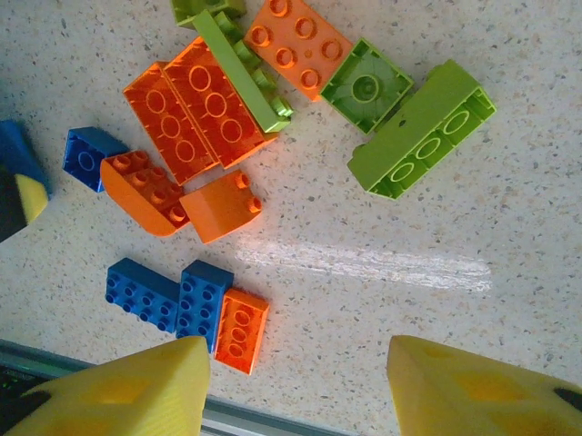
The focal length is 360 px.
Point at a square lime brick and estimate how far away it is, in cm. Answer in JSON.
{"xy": [368, 86], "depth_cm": 16.6}
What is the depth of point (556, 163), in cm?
17.0
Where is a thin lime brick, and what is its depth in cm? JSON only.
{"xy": [241, 73], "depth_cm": 17.1}
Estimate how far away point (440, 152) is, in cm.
17.2
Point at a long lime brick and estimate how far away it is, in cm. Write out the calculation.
Position in the image: (423, 127)
Edge pixels: (359, 184), (475, 80)
Size in pixels = √((475 - 359)² + (184 - 80)²) = 156 px
True size ≈ 6.3 cm
Depth = focal length × true size / size in pixels = 360 × 6.3 / 156 = 14.5 cm
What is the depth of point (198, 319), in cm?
25.6
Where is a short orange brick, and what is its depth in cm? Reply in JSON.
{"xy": [238, 329], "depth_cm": 25.8}
